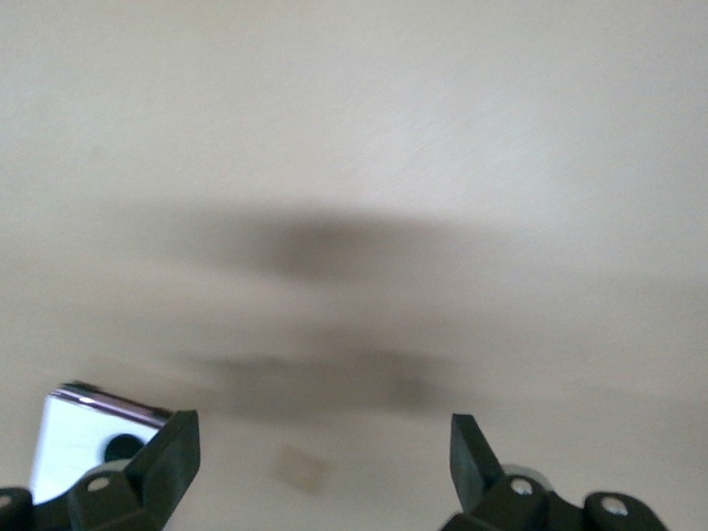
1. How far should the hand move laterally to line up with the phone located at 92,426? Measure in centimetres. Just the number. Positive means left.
13.2
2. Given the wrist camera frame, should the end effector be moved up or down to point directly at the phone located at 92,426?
down
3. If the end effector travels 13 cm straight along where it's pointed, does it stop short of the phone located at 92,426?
Nope.
